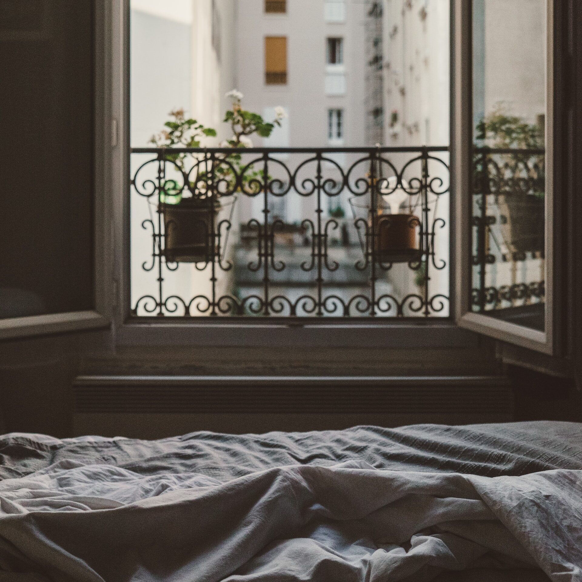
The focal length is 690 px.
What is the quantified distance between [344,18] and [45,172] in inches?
985

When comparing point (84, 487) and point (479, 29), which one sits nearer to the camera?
point (84, 487)

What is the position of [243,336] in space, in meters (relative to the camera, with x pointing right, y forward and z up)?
(-0.23, 3.38, -0.22)

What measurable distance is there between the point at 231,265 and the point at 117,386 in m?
1.01

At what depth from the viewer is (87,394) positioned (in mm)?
3174

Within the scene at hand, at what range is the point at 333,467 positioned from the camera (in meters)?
1.31

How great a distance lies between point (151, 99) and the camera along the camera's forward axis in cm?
572

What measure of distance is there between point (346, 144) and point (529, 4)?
76.1ft

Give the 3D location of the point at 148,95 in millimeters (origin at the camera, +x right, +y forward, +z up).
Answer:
(-1166, 5641, 1596)

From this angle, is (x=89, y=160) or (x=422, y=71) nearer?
(x=89, y=160)

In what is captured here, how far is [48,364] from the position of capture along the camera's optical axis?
10.7 feet

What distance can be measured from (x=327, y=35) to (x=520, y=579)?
2606 cm

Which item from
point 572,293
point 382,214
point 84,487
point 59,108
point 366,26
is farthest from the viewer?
point 366,26

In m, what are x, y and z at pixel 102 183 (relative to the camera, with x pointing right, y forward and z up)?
(-0.75, 2.76, 0.43)

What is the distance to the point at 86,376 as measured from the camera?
3258 millimetres

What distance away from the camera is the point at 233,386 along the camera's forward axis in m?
3.17

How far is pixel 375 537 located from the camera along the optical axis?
122cm

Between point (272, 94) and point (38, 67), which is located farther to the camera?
point (272, 94)

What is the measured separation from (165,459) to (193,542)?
0.51 metres

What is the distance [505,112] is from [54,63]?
183cm

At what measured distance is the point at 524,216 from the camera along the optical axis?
2736 mm

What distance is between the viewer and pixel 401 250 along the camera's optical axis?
363 centimetres

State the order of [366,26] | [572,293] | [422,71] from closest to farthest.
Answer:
[572,293] → [422,71] → [366,26]
